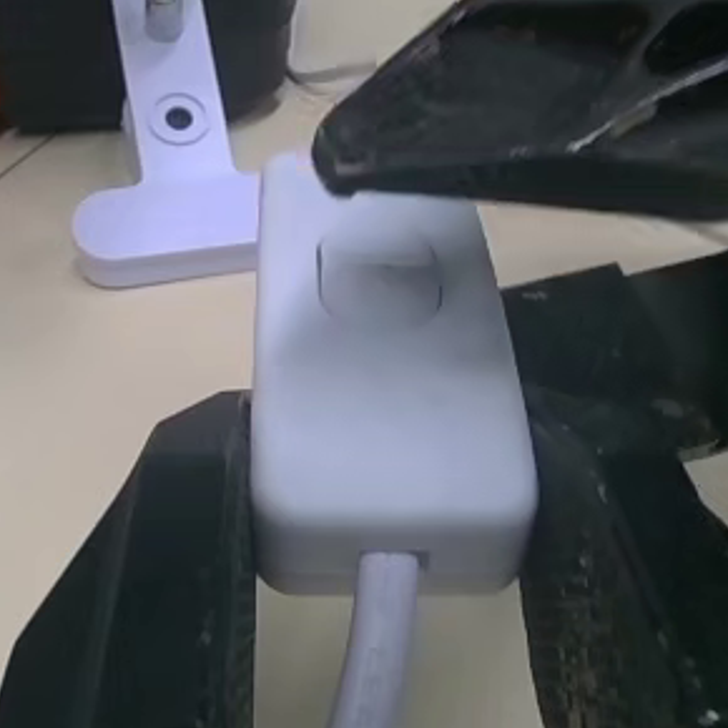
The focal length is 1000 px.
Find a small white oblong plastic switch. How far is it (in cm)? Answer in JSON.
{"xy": [377, 367], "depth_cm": 8.6}
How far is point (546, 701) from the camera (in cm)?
8.0
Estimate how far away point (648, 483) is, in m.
0.07
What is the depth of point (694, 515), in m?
0.07
